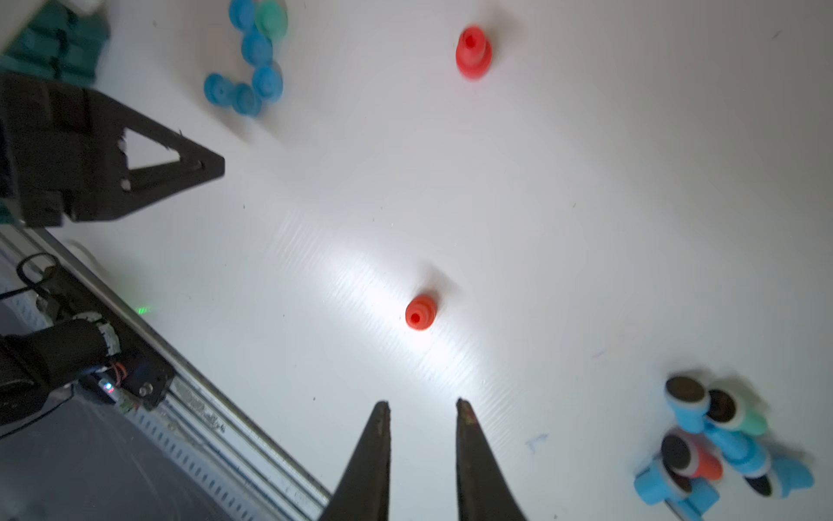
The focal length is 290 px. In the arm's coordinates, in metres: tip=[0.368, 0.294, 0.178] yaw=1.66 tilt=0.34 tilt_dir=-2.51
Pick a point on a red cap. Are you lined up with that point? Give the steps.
Red cap: pixel (473, 46)
Going straight down, the gripper lands at: (459, 282)
Gap right in the image ≈ 0.006 m
Gap up in the image ≈ 0.161 m
Image right, in the arm's axes = (cos(yaw), sin(yaw)) = (cos(1.66), sin(1.66)) = (-0.089, 0.996)
Image up, in the arm's axes = (-sin(yaw), cos(yaw)) = (-0.996, -0.089)
Move = gap right · image right + gap up · image up = 0.006 · (-0.089, 0.996) + 0.161 · (-0.996, -0.089) = (-0.161, -0.008) m
Goal = tip + move = (0.368, 0.294) + (-0.161, -0.008) = (0.207, 0.286) m
Length of the move = √((-0.161)² + (-0.008)²) = 0.161 m
Lined up (within 0.02 m)? 0.161 ≥ 0.02, so no
